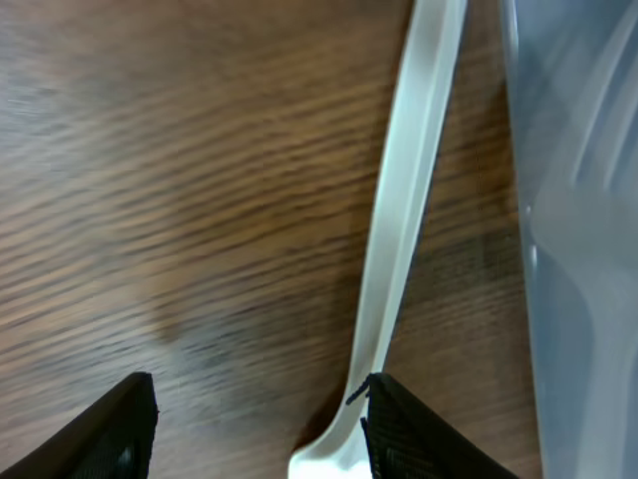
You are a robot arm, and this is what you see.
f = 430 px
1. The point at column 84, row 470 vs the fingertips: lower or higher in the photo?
lower
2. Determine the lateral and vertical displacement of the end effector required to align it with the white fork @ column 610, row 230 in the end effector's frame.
right: 8.2 centimeters, up: 3.1 centimeters
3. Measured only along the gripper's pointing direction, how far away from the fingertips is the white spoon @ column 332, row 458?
1.1 centimeters
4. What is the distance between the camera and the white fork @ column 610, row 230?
9.9 centimeters
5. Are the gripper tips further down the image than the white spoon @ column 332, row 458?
no
